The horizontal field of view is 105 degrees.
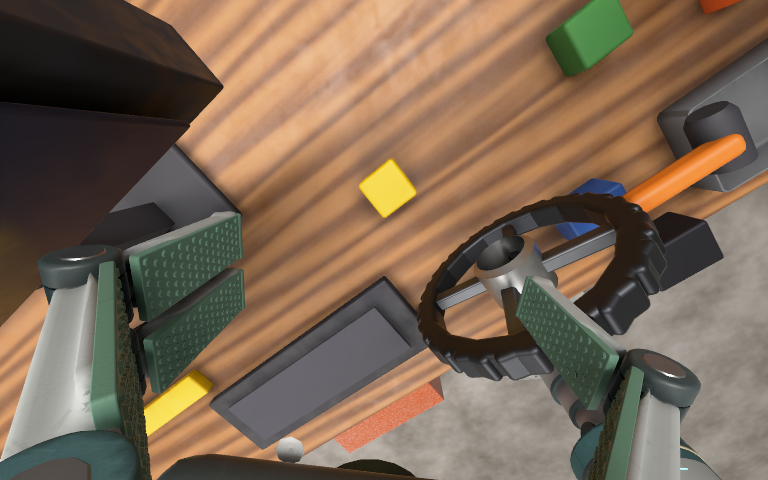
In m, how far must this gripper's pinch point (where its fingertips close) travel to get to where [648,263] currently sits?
0.196

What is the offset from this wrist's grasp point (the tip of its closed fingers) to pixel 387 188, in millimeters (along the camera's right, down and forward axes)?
(6, -93, 226)

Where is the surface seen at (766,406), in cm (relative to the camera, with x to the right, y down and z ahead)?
(196.1, 85.3, 151.4)

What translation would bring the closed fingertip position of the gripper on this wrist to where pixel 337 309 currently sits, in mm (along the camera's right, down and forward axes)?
(-79, 97, 337)

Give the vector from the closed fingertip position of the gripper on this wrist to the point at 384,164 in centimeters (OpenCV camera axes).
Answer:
(0.2, -12.4, 21.9)

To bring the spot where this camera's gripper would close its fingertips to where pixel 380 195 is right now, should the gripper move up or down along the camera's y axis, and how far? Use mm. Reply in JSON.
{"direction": "up", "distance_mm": 84}

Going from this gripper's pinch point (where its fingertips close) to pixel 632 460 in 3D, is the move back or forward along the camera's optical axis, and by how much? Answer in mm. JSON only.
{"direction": "back", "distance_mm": 106}

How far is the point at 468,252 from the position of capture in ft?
1.378

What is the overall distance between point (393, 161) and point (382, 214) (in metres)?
0.073

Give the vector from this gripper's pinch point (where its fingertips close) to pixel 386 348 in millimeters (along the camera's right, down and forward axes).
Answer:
(5, 162, 328)

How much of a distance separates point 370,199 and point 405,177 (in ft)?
0.184

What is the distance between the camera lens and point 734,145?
0.256m

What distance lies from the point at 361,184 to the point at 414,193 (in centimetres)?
7.3

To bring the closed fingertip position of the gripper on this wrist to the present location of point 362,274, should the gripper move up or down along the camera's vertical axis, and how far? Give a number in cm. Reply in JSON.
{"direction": "down", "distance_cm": 3.5}

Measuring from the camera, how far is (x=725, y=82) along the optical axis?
1.164 feet

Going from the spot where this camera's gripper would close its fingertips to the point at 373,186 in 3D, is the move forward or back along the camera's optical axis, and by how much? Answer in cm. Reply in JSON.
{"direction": "forward", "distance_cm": 22.6}

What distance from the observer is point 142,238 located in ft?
1.339

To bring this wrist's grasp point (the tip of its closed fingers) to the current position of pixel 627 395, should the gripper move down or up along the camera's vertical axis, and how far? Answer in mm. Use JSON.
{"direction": "down", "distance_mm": 23}

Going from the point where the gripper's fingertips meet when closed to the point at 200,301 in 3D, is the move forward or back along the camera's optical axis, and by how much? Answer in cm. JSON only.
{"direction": "back", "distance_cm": 3.5}

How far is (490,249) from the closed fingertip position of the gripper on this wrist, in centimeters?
21.4
